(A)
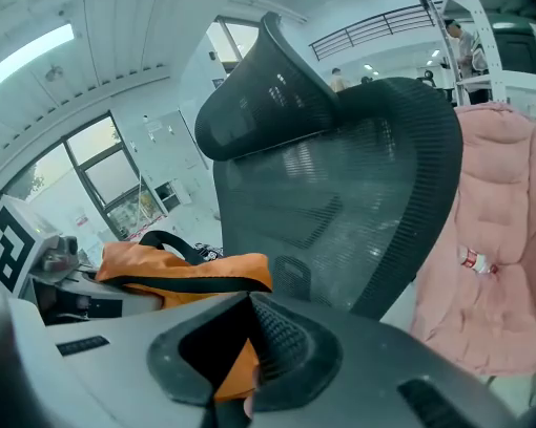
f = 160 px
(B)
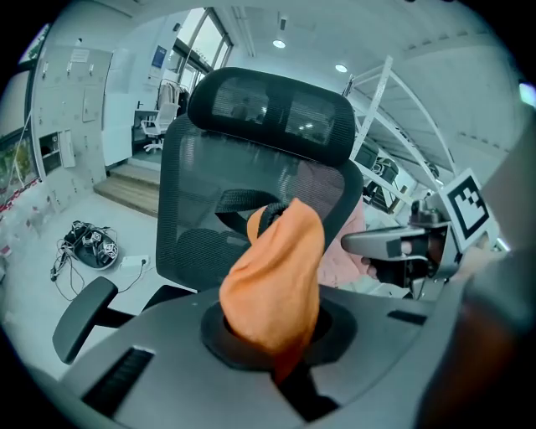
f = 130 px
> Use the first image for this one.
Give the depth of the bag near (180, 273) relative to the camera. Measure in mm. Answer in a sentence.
The bag near (180, 273) sits 136 mm from the camera.
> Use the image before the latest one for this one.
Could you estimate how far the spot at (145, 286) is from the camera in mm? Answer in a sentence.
The camera sees the spot at (145, 286) at a depth of 121 mm.
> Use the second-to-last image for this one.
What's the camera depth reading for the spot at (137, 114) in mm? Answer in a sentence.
Seen from the camera, the spot at (137, 114) lies at a depth of 1879 mm.
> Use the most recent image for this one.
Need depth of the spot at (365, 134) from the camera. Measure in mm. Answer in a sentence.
The camera depth at the spot at (365, 134) is 714 mm.
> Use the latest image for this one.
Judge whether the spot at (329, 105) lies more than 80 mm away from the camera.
Yes.
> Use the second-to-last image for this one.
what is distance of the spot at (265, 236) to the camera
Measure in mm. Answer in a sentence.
The range from the camera to the spot at (265, 236) is 354 mm.
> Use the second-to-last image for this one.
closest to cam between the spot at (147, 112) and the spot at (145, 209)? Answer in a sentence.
Of the spot at (147, 112) and the spot at (145, 209), nearest the camera position is the spot at (147, 112).
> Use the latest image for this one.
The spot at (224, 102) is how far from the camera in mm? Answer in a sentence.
The estimated depth of the spot at (224, 102) from the camera is 210 mm.
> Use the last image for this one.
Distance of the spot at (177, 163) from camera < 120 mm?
No.
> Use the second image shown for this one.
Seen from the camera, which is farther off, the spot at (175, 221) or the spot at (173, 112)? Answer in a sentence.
Of the spot at (175, 221) and the spot at (173, 112), the one with the larger depth is the spot at (173, 112).
